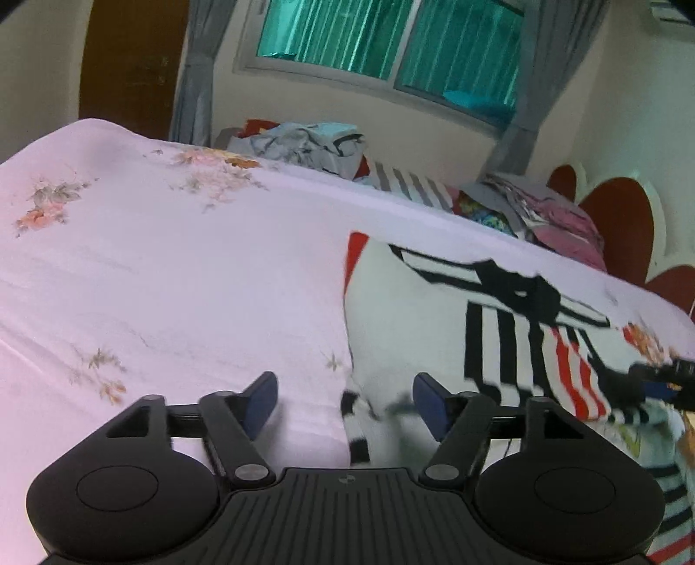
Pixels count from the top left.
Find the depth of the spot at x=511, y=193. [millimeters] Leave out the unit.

1152

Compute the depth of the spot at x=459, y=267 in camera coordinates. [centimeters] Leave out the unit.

37.9

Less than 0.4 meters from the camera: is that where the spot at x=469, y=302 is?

yes

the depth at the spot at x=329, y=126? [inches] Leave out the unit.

52.7

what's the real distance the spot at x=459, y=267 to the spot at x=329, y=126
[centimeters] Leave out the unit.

124.6

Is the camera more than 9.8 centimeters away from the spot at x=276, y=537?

no

